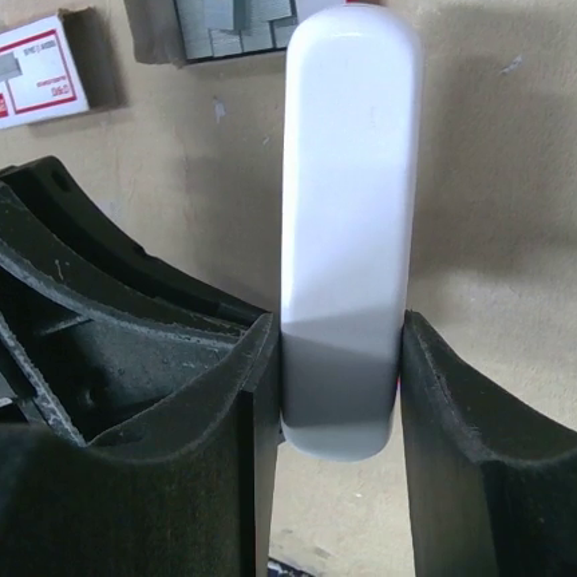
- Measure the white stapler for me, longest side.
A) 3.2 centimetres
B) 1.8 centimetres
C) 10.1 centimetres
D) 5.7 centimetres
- C)
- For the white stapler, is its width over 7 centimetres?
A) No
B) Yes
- A)
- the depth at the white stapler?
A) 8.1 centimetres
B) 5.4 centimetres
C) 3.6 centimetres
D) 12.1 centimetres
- D)
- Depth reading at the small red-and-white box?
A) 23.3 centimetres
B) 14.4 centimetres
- A)
